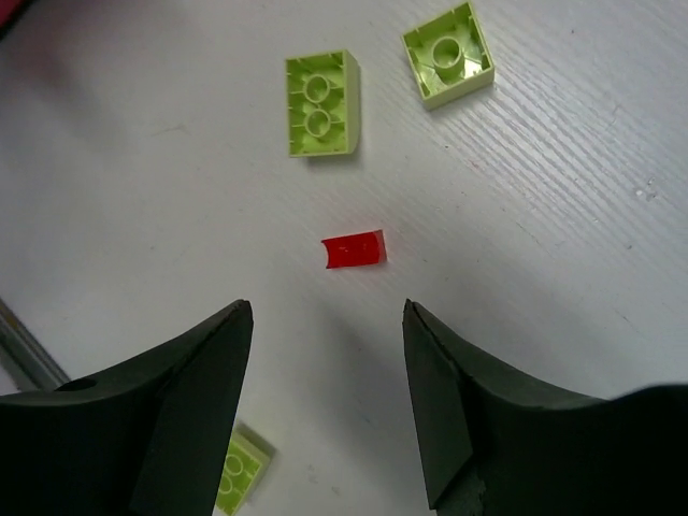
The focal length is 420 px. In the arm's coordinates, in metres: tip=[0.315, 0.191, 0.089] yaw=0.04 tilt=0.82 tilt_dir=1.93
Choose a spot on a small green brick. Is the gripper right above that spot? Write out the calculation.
Small green brick: at (449, 58)
Where the gripper would land: (380, 278)
Gap right in the picture ≈ 0.033 m
Gap up in the picture ≈ 0.104 m
Picture right, in the arm's axes = (cos(yaw), sin(yaw)) = (cos(0.04), sin(0.04)) = (0.999, 0.040)
Picture up, in the arm's axes = (-sin(yaw), cos(yaw)) = (-0.040, 0.999)
Move = gap right × picture right + gap up × picture up = 0.033 × (0.999, 0.040) + 0.104 × (-0.040, 0.999) = (0.029, 0.105) m
Target = tip + move = (0.315, 0.191) + (0.029, 0.105) = (0.344, 0.296) m
Length of the move = √(0.029² + 0.105²) = 0.109 m
Lined up (within 0.02 m)? 0.109 ≥ 0.02, so no
